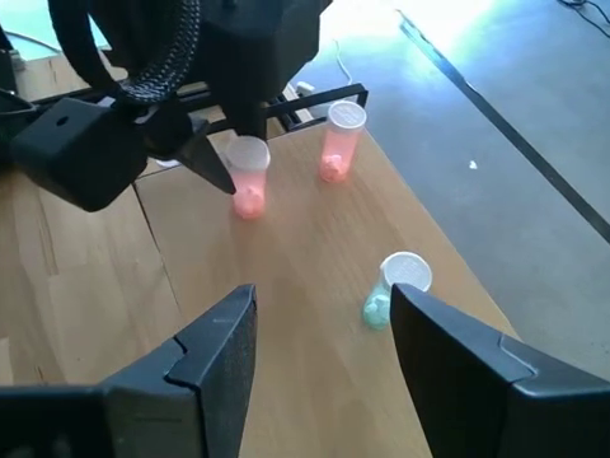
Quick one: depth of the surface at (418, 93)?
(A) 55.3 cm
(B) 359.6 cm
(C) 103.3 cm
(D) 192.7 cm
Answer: D
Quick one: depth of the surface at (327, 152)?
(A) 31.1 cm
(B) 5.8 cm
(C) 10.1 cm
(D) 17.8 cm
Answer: A
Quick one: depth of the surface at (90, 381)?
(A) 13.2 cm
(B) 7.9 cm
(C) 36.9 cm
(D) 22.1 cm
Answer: C
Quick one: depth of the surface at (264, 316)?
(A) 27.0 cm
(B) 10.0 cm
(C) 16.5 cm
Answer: A
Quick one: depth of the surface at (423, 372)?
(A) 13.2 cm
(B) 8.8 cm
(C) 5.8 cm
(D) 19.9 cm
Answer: B
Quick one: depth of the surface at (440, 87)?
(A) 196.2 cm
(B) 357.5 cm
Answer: A
